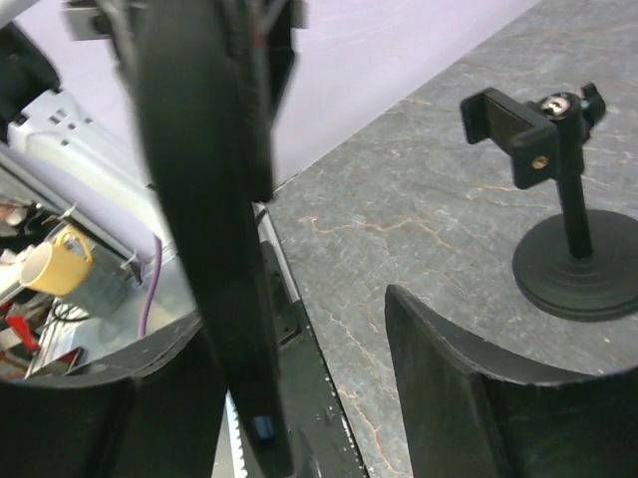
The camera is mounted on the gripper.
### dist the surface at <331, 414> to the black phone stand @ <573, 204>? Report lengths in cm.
around 27.8cm

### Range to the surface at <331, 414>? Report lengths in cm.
around 37.6cm

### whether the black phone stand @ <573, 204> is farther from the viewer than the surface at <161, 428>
yep

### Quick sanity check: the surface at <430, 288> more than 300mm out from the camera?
yep

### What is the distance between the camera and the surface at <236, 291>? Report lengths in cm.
around 7.0cm

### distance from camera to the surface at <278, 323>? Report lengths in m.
around 0.490m

